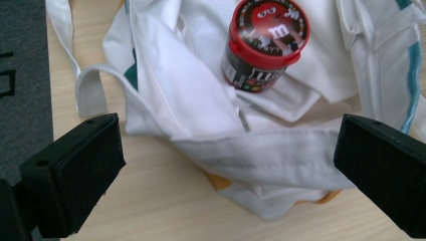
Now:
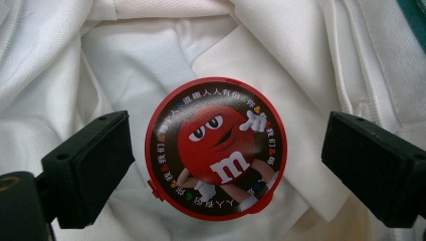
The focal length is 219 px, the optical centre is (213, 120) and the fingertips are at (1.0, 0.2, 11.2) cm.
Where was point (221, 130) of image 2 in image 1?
[274, 14]
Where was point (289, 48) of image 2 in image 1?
out of view
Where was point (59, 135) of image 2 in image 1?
[170, 28]
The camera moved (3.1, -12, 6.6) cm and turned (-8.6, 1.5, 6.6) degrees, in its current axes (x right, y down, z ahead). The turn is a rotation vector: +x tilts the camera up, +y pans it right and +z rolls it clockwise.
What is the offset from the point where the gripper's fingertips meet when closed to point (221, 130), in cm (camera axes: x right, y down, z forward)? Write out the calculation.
In image 1: (274, 14)
Lens distortion: small
Corrected for the turn = (274, 14) rotated by (8.6, -1.5, -6.6) degrees = (258, -36)
Parallax in y = -36 - 130 = -166 px
Pixels from centre = -36 - 120 = -156 px
Depth = (focal length · move down - pixels from centre · move ahead) / parallax = (219 · (-12) - (-156) · 6.6) / (-166) = (-2628 - (-1029.6)) / (-166) = -1598.4 / (-166) = 9.6 cm
Right of the camera = (x - centre x) · depth / focal length = (221 - 213) · 9.6 / 219 = 0.4 cm
Down from the camera = (y - centre y) · depth / focal length = (130 - 120) · 9.6 / 219 = 0.4 cm
From the fingertips = (right, down, depth) - fingertips = (0.4, 0.4, 9.6) - (1.0, 0.2, 11.2) = (-0.6, 0.2, -1.6) cm
If I closed now, would that point be between the fingertips? yes
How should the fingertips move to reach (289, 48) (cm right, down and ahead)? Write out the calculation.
In image 1: out of view, so can't triangulate
Depth by eye ≈ 15.1 cm
Right of the camera = (x - centre x) · depth / focal length = (289 - 213) · 15.1 / 219 = 5.2 cm
Down from the camera = (y - centre y) · depth / focal length = (48 - 120) · 15.1 / 219 = -5.0 cm
From the fingertips = (right, down, depth) - fingertips = (5.2, -5.0, 15.1) - (1.0, 0.2, 11.2) = (4.2, -5.2, 3.9) cm
If I closed now, would that point be between the fingertips? no
